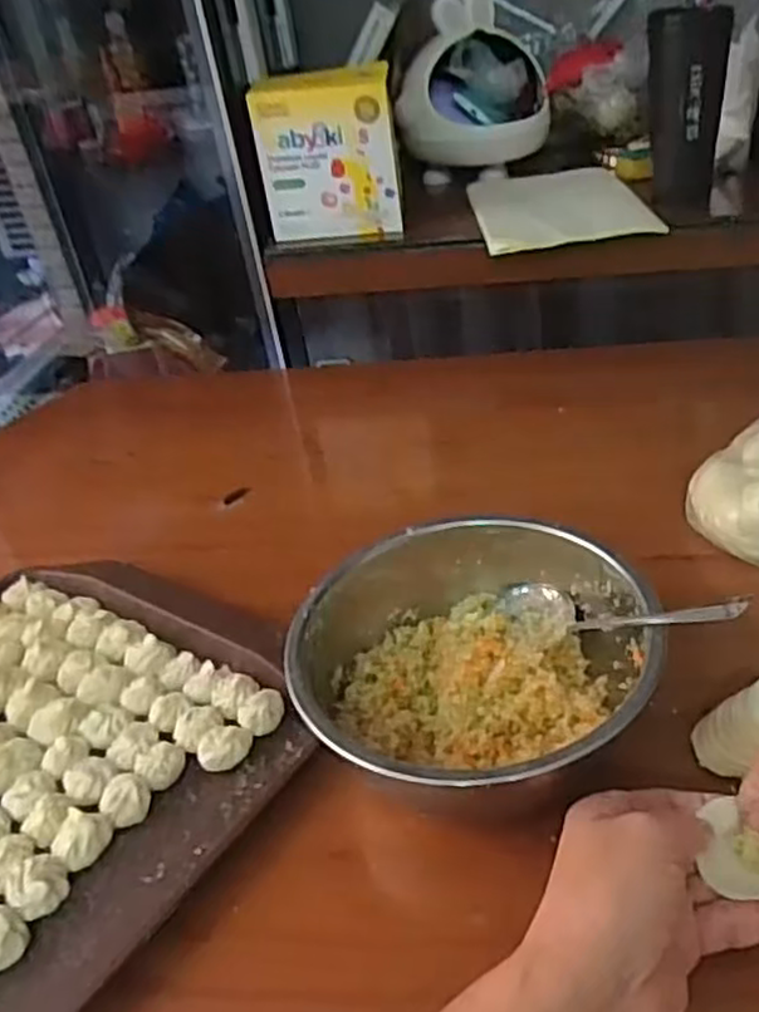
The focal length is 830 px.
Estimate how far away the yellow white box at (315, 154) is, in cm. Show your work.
Edges: (315, 70), (335, 241)
Real size ~ 18.0 cm
Size in the image = sqrt((335 - 315)**2 + (241 - 70)**2) = 172 px
Distance from the camera = focal length * real size / size in the image = 830 * 18.0 / 172 = 86.9 cm
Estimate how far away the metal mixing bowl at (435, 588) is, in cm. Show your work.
Edges: (283, 654), (663, 652)
Real size ~ 20.6 cm
Size in the image = sqrt((663 - 283)**2 + (654 - 652)**2) = 380 px
Distance from the camera = focal length * real size / size in the image = 830 * 20.6 / 380 = 45.0 cm
